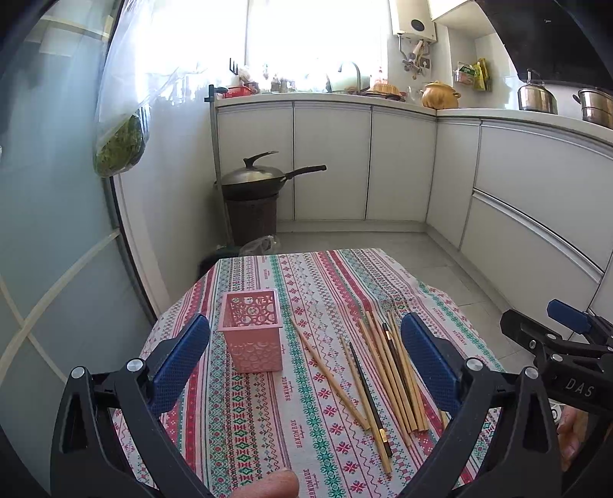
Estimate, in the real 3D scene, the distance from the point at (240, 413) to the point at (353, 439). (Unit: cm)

14.7 centimetres

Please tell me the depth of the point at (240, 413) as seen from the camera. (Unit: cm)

24.4 centimetres

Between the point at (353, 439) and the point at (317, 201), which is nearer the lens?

the point at (353, 439)

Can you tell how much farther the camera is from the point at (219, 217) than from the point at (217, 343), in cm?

83.8 centimetres

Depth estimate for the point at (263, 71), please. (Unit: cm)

137.8 centimetres

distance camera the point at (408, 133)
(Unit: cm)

109.1 centimetres

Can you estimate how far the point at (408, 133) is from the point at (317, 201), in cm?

64.6 centimetres

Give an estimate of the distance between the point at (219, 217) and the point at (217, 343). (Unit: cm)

95.4 centimetres

